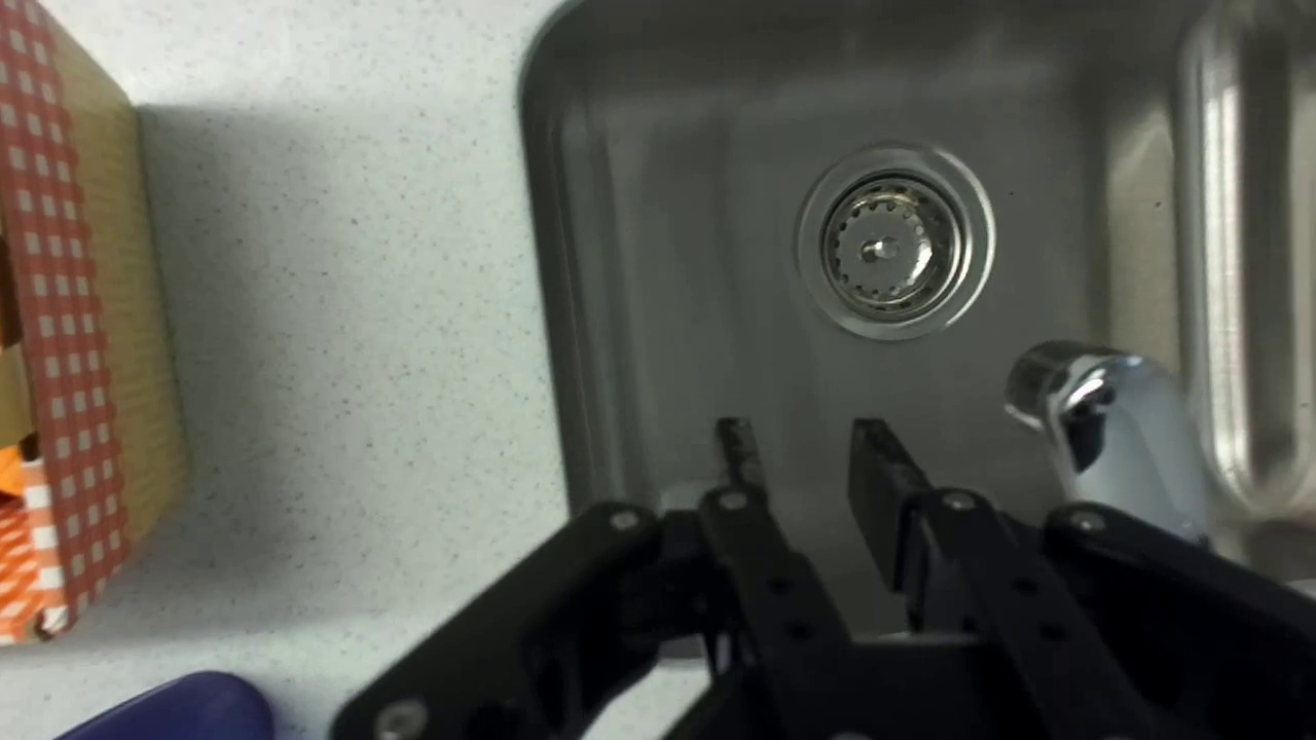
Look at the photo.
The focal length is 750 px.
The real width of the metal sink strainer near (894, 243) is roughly 4.6 inches.
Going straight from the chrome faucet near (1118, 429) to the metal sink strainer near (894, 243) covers 12.9 inches.
